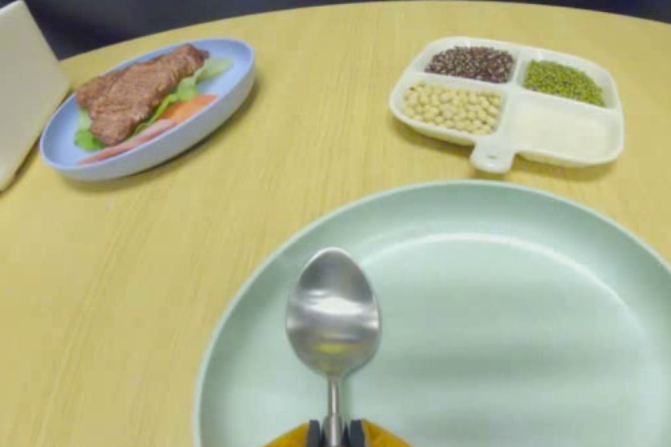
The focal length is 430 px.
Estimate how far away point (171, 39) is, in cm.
47.1
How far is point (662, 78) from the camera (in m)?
0.32
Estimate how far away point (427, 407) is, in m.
0.16
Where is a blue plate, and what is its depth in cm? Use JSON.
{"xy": [94, 170], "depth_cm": 25.1}
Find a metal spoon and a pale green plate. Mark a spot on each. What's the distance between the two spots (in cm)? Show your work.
Metal spoon: pixel (331, 303), depth ≈ 17.0 cm
Pale green plate: pixel (544, 374), depth ≈ 15.9 cm
Difference across the image ≈ 9.5 cm
Depth difference = 17.0 - 15.9 = 1.1 cm
Total distance = √(difference across the image² + depth difference²) = √(9.5² + 1.1²) = 9.6 cm
